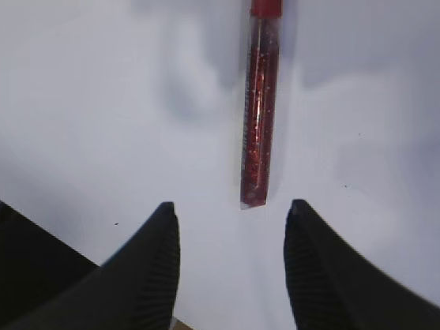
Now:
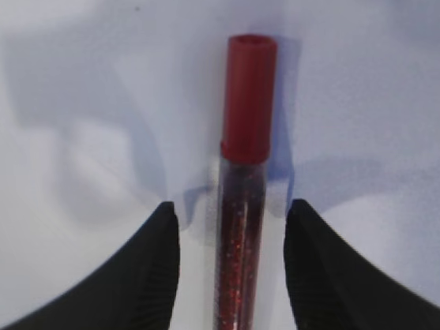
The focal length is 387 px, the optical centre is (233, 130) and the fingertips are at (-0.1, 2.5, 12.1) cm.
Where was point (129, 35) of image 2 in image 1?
out of view
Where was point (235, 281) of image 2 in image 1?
[258, 114]
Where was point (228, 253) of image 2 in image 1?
[254, 89]
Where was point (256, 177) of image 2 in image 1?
[273, 28]
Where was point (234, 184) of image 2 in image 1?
[259, 33]
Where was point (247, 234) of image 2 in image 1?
[267, 73]
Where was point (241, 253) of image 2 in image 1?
[263, 89]
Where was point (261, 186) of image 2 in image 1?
[276, 36]
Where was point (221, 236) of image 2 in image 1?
[248, 77]
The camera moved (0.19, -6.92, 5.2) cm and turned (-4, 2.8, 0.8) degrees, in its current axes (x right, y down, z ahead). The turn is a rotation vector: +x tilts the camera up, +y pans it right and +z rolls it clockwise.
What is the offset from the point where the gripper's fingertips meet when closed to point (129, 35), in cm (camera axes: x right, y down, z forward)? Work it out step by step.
Match in image 1: out of view, so can't triangulate
Depth ≈ 10.4 cm
Right of the camera = (x − centre x) × depth / focal length = (129 − 233) × 10.4 / 387 = -2.8 cm
Down from the camera = (y − centre y) × depth / focal length = (35 − 130) × 10.4 / 387 = -2.6 cm
From the fingertips = (right, down, depth) − fingertips = (-2.8, -2.6, 10.4) − (-0.1, 2.5, 12.1) = (-2.7, -5.1, -1.7) cm
Is that point where the fingertips would close? no
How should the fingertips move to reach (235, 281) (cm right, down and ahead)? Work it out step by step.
Match in image 1: (258, 114)
Lens distortion: small
Without the rotation = (258, 114) rotated by (4, -2.8, -0.8) degrees = (239, 87)
Parallax in y = 87 − 281 = -194 px
Pixels from centre = 87 − 130 = -43 px
Depth = (focal length × move down − pixels from centre × move ahead) / parallax = (387 × (-6.92) − (-43) × 5.2) / (-194) = (-2678.04 − (-223.6)) / (-194) = -2454.44 / (-194) = 12.7 cm
Right of the camera = (x − centre x) × depth / focal length = (235 − 233) × 12.7 / 387 = 0.1 cm
Down from the camera = (y − centre y) × depth / focal length = (281 − 130) × 12.7 / 387 = 5.0 cm
From the fingertips = (right, down, depth) − fingertips = (0.1, 5.0, 12.7) − (-0.1, 2.5, 12.1) = (0.2, 2.5, 0.6) cm
Is that point where the fingertips would close? no
